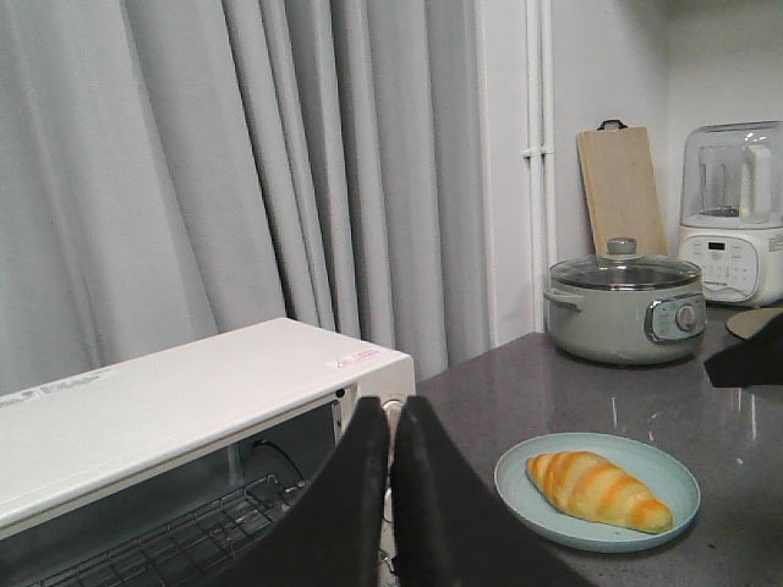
To fit around the bread, the fingers should spread 2.3 in.
Looking through the camera, the pale plate located at 673,483 is about 24.9 in away.
In this image, the depth of the bread is roughly 23.3 in.
